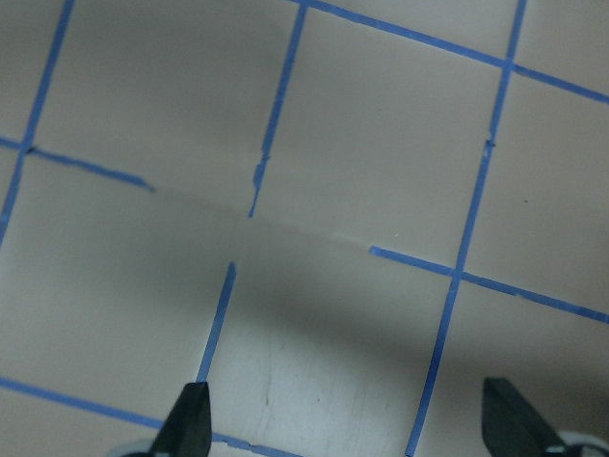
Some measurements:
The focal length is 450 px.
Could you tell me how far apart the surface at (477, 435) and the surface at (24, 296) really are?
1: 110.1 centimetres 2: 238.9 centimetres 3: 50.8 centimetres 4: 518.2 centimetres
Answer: 3: 50.8 centimetres
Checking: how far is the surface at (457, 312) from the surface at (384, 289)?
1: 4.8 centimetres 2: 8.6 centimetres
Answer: 2: 8.6 centimetres
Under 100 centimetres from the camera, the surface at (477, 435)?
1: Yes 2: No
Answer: 1: Yes
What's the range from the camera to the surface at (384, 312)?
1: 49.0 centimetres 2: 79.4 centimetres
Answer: 1: 49.0 centimetres
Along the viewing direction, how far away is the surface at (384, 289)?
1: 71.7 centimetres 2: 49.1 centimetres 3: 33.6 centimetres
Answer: 2: 49.1 centimetres
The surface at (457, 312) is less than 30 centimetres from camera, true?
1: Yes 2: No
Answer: 2: No
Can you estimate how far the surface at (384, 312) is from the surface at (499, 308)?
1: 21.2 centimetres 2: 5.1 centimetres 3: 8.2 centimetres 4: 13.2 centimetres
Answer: 4: 13.2 centimetres
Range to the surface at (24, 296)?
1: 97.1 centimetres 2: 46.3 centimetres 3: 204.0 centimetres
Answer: 2: 46.3 centimetres
